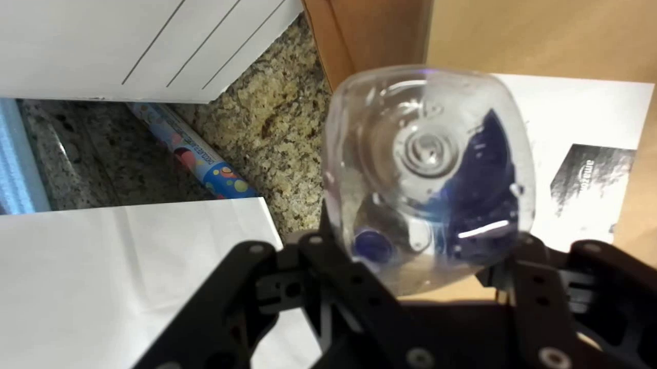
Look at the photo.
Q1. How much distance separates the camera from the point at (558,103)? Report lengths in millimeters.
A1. About 223 millimeters.

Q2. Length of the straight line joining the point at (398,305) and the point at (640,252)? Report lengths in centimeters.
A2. Roughly 21.1 centimeters.

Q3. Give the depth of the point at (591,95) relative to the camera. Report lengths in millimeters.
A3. Estimated at 217 millimeters.

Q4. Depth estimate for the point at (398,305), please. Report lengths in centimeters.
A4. Maybe 8.8 centimeters.

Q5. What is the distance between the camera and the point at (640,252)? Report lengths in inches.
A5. Depth: 8.7 inches.

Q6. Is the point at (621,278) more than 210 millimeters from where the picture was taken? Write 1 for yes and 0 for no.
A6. 0

